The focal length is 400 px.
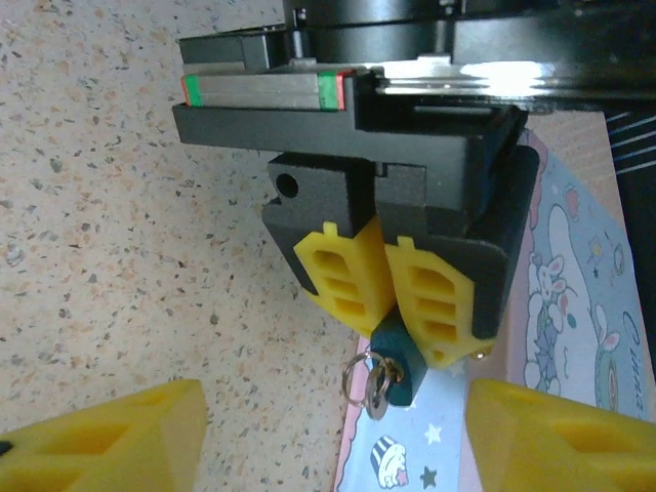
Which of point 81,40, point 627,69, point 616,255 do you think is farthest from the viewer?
point 616,255

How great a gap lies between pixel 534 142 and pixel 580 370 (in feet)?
0.300

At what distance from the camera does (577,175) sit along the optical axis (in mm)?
408

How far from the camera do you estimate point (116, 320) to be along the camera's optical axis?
0.126 m

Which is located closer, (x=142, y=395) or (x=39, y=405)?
(x=142, y=395)

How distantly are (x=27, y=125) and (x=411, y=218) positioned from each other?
0.395 feet

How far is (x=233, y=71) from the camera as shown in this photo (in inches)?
3.26

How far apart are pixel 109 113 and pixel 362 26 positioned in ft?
0.349

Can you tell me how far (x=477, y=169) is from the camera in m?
0.066

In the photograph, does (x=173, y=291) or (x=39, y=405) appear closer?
(x=39, y=405)

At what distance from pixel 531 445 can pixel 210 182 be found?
0.133m

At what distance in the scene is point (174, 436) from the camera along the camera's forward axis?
0.077 m

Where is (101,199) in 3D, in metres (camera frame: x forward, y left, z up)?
(0.130, 0.074, 0.017)

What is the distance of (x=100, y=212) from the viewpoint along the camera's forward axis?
0.423ft

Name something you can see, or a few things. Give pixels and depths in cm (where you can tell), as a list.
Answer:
- padlock (395,354): 11.5 cm
- small metal ring (361,378)

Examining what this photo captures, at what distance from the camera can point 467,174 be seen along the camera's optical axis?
0.066 metres

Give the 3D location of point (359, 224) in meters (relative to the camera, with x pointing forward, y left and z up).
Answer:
(0.092, -0.007, 0.006)

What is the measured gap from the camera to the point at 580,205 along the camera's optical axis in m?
0.185
